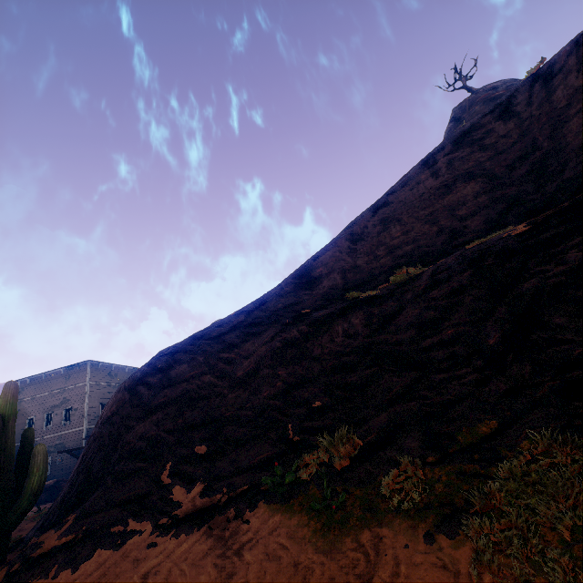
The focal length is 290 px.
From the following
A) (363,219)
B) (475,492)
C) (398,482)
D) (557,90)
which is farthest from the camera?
(363,219)

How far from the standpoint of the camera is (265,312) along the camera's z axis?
1203cm

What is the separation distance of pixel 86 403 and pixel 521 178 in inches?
1394

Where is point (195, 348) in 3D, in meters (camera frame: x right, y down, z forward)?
(-3.82, 2.27, 11.60)

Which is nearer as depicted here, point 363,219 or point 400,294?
point 400,294

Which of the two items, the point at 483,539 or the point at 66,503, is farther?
the point at 66,503

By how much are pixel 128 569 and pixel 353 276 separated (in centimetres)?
1049

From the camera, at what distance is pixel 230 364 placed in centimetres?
985

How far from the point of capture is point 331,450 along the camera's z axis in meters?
5.16

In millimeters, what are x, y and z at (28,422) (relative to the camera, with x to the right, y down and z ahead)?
(-25258, 12563, 28016)

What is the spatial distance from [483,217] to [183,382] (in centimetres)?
1183

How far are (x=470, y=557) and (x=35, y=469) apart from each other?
9.13m

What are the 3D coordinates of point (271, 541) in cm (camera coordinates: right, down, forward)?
(-26, 336, 392)

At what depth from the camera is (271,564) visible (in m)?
3.52

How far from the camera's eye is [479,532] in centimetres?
286

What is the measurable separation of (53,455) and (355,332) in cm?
3244

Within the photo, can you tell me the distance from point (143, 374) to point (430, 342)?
33.1ft

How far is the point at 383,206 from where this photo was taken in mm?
14078

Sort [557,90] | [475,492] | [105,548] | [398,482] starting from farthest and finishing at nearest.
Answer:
[557,90], [105,548], [398,482], [475,492]

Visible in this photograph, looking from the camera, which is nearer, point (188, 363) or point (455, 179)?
point (188, 363)

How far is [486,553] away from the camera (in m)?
2.62

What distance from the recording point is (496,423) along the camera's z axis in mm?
4172

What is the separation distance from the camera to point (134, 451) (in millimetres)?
7770
